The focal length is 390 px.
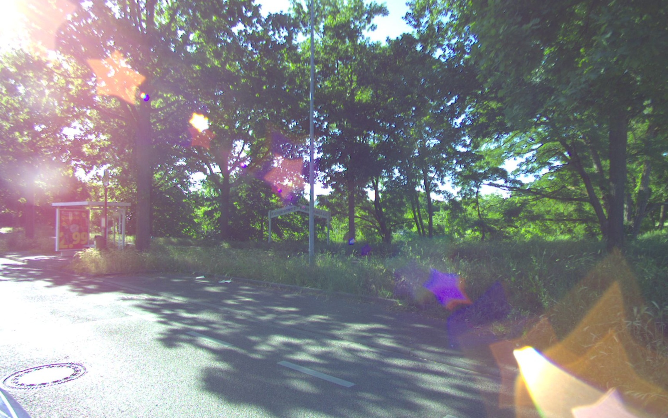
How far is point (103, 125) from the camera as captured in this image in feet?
80.0

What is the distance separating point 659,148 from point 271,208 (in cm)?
2024

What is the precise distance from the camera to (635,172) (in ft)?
128

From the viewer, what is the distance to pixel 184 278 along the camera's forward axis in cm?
1103

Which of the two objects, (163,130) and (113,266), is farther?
(163,130)

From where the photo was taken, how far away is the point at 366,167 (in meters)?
13.7

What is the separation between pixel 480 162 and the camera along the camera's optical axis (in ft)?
80.1

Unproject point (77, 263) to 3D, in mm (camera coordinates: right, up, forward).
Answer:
(-10330, -2121, 15085)

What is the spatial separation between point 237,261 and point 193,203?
2469cm

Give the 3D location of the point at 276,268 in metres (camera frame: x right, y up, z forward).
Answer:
(-1.43, -1.44, 9.51)

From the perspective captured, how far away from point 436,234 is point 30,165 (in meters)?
24.7

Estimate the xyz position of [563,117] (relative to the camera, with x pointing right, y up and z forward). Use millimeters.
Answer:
(11378, 4414, 19879)

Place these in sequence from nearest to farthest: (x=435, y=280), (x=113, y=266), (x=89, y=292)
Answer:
(x=435, y=280) → (x=89, y=292) → (x=113, y=266)

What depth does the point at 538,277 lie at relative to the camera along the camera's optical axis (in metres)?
5.75

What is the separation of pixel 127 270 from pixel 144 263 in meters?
0.70

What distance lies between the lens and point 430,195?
21.9 metres

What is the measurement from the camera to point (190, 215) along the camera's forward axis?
31.5 meters

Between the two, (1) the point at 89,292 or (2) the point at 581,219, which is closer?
(1) the point at 89,292

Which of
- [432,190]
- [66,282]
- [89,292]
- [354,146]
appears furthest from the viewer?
[432,190]

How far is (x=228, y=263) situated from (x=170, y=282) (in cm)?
194

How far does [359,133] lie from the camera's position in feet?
45.0

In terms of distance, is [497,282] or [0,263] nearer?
[497,282]

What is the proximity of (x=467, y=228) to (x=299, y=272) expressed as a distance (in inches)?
584
